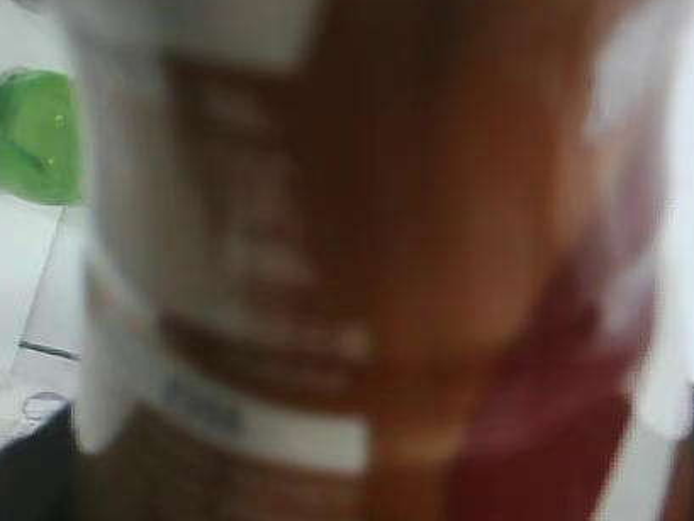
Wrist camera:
Is pixel x=7, y=29 farther from the camera than pixel x=693, y=511? (Y/N)
Answer: Y
Depth estimate for pixel x=24, y=153, please. Reply in plain English.
Answer: The depth of pixel x=24, y=153 is 348 mm.
Compute the depth of pixel x=17, y=28 in camera coordinates. Reply in plain English.
Answer: The range from the camera to pixel x=17, y=28 is 360 mm.
